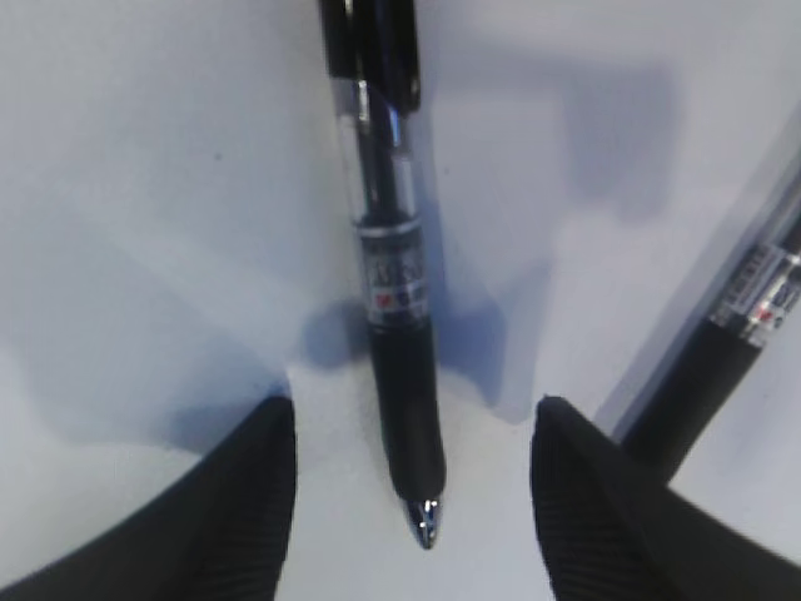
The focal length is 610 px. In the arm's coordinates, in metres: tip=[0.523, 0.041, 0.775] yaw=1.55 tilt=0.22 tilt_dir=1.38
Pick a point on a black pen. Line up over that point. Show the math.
Black pen: at (760, 293)
Spot straight below the gripper: (412, 442)
Error right in the image: about 0.070 m
Error up in the image: about 0.026 m
Image right, in the arm's axes = (cos(yaw), sin(yaw)) = (cos(1.55), sin(1.55)) = (0.021, 1.000)
Image up, in the arm's axes = (-sin(yaw), cos(yaw)) = (-1.000, 0.021)
Move = error right * image right + error up * image up = 0.070 * (0.021, 1.000) + 0.026 * (-1.000, 0.021) = (-0.025, 0.071) m
Goal = tip + move = (0.523, 0.041) + (-0.025, 0.071) = (0.498, 0.112) m
Distance to move = sqrt((-0.025)^2 + 0.071^2) = 0.075 m
Lined up to begin with (within 0.02 m)? 0.075 >= 0.02, so no
